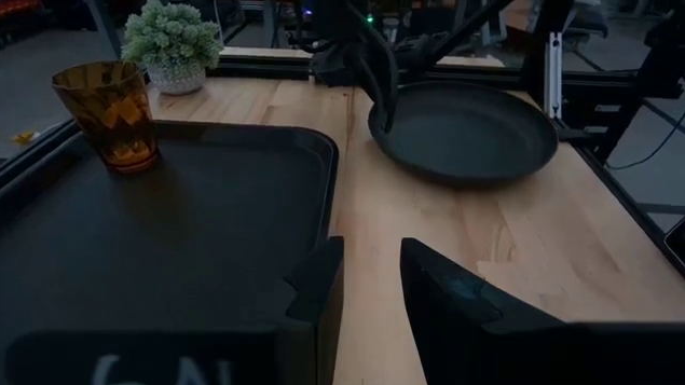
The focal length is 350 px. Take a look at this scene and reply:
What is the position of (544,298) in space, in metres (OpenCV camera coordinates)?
(0.183, 0.096, 0.311)

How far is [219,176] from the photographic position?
44.1 cm

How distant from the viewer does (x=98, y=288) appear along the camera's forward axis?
309 millimetres

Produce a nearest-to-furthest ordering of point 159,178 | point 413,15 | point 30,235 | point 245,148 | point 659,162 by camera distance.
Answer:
point 30,235
point 159,178
point 245,148
point 659,162
point 413,15

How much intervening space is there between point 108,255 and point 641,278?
0.519 m

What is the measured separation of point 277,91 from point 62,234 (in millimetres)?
408

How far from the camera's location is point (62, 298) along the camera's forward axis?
30.0 cm

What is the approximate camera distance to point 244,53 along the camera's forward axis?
786 mm

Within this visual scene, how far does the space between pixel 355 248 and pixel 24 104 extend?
10.850ft

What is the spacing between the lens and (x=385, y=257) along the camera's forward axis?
1.132 ft

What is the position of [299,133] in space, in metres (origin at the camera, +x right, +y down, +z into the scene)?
(-0.060, -0.082, 0.489)

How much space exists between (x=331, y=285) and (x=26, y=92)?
3711 millimetres

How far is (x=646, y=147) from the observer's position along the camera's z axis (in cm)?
219.4

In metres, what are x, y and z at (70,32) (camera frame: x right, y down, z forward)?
(-3.032, -1.781, 3.908)

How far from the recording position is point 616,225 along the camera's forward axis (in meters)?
0.387

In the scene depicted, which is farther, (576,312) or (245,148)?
(245,148)

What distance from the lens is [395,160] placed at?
0.455 metres

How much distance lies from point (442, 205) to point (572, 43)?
3555mm

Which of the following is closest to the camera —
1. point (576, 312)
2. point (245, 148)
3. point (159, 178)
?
point (576, 312)

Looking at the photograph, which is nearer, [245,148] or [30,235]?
[30,235]

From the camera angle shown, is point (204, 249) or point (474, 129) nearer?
point (204, 249)

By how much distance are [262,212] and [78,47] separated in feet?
14.241

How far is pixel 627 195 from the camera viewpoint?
1.403 ft
